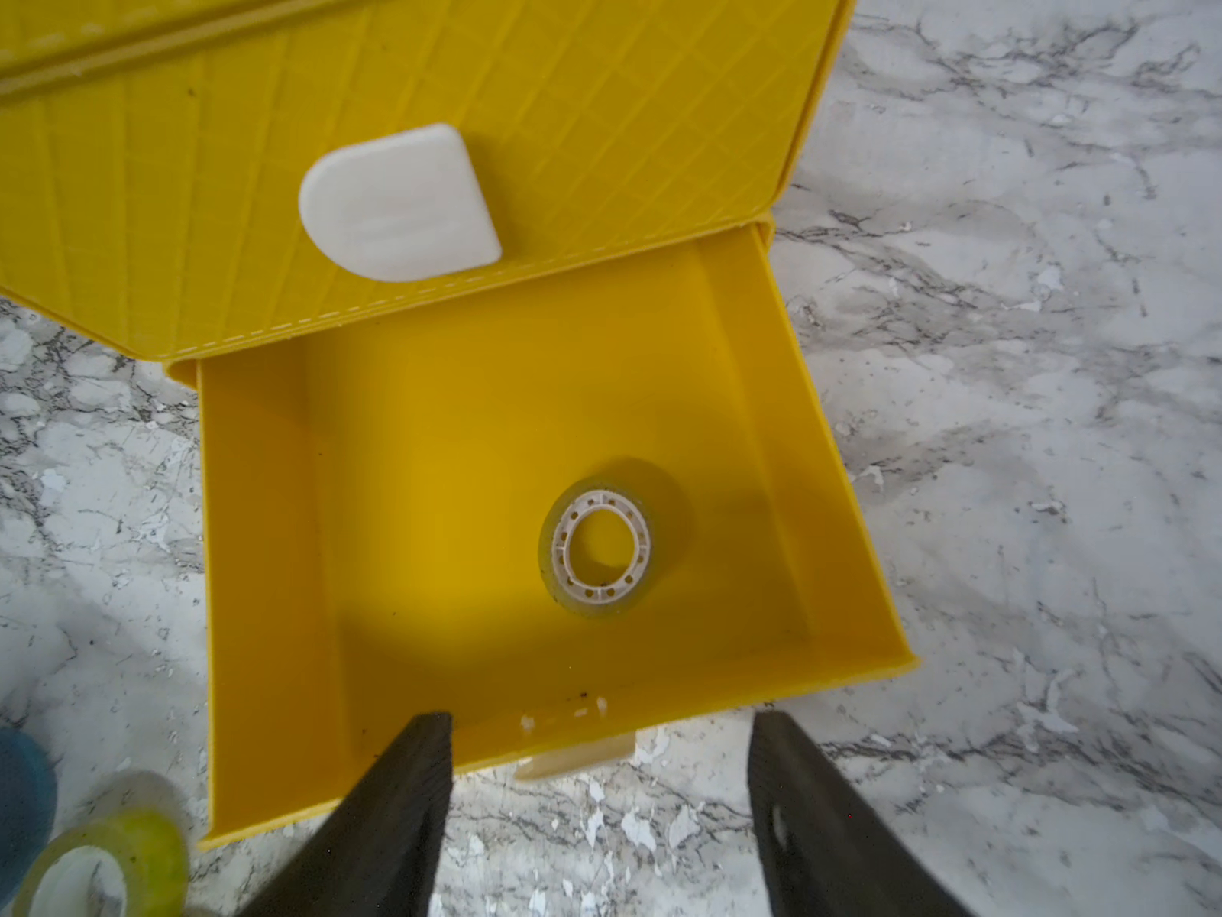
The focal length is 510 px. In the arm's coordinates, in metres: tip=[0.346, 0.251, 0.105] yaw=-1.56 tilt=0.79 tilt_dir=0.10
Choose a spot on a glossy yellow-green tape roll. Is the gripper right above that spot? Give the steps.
Glossy yellow-green tape roll: at (121, 857)
Going straight down, the gripper lands at: (603, 715)
Error right in the picture ≈ -0.166 m
Error up in the picture ≈ -0.049 m
Picture right, in the arm's axes = (cos(yaw), sin(yaw)) = (cos(-1.56), sin(-1.56)) = (0.011, -1.000)
Picture up, in the arm's axes = (-sin(yaw), cos(yaw)) = (1.000, 0.011)
Move = error right × picture right + error up × picture up = -0.166 × (0.011, -1.000) + (-0.049) × (1.000, 0.011) = (-0.051, 0.165) m
New position = tip + move = (0.346, 0.251) + (-0.051, 0.165) = (0.295, 0.416) m
Length of the move = √((-0.051)² + 0.165²) = 0.173 m
Lined up (within 0.02 m)? 0.173 ≥ 0.02, so no
